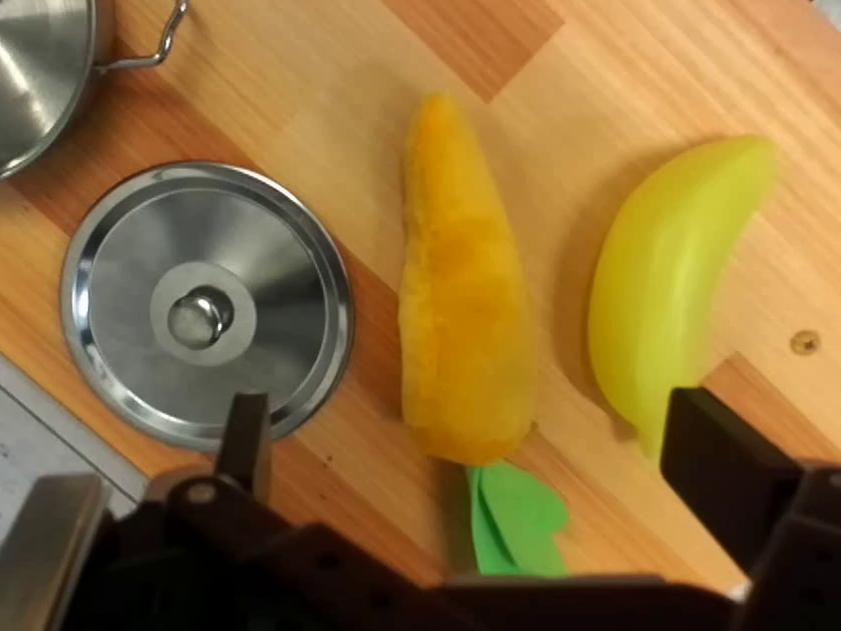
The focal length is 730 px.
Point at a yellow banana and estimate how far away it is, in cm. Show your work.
Pixel: (690, 206)
Opposite edges: (615, 408), (714, 143)
Apparent size = sqrt((714 - 615)**2 + (408 - 143)**2) = 283 px
Real size ~ 7.9 cm
Distance = focal length * real size / apparent size = 730 * 7.9 / 283 = 20.4 cm
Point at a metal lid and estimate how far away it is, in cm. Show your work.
Pixel: (207, 293)
Opposite edges: (66, 336), (344, 272)
Apparent size = sqrt((344 - 66)**2 + (336 - 272)**2) = 285 px
Real size ~ 9.7 cm
Distance = focal length * real size / apparent size = 730 * 9.7 / 285 = 24.8 cm
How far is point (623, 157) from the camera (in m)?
0.219
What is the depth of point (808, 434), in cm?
23.1
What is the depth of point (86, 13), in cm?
22.0
